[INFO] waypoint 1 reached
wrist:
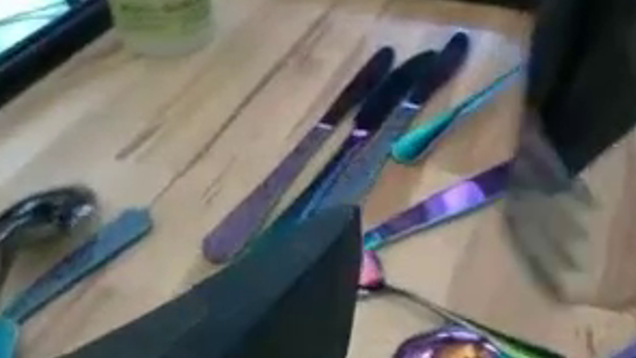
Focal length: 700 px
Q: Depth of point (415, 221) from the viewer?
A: Approximately 37.4cm
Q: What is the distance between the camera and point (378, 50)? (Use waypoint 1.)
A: Approximately 51.3cm
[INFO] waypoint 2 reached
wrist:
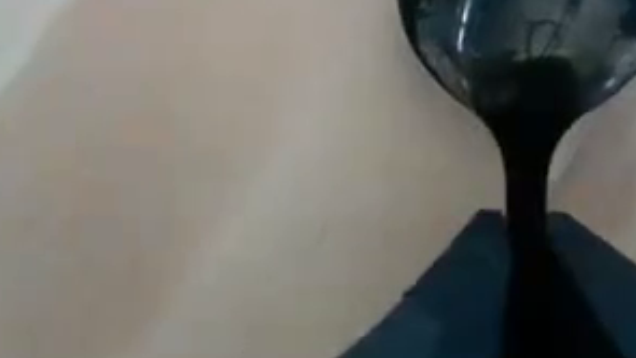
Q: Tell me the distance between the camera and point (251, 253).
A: Approximately 12.7cm
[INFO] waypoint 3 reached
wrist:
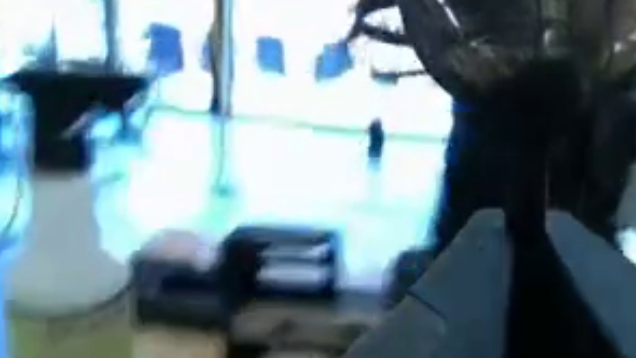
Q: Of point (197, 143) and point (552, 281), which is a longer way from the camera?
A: Point (197, 143)
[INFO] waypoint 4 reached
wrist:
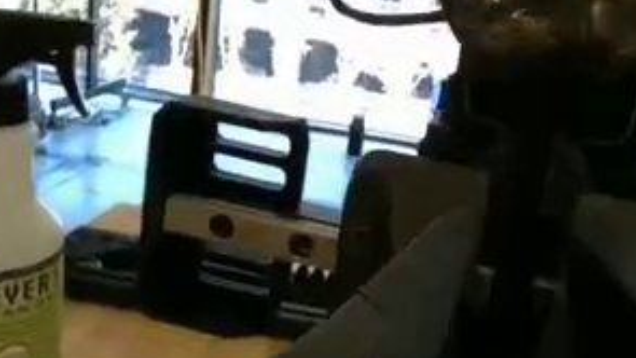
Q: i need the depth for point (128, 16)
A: Approximately 322.5cm
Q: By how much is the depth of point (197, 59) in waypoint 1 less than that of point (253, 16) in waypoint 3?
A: 261.0cm
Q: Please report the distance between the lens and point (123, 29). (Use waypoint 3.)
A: Approximately 321.5cm
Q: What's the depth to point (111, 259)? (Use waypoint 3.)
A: Approximately 46.2cm
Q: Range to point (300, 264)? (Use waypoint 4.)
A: Approximately 18.6cm
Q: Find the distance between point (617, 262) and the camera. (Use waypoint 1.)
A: Approximately 34.0cm
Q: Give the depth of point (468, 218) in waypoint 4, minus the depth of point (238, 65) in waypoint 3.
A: -315.3cm
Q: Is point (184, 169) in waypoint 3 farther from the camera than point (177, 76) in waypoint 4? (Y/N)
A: N
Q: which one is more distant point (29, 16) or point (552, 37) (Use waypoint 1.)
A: Point (29, 16)
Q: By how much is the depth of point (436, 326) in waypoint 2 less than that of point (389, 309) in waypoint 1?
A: 26.8cm
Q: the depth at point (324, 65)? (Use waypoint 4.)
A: Approximately 318.0cm
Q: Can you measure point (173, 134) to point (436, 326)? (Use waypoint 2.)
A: Approximately 7.6cm
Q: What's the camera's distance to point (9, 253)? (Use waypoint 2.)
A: Approximately 13.4cm
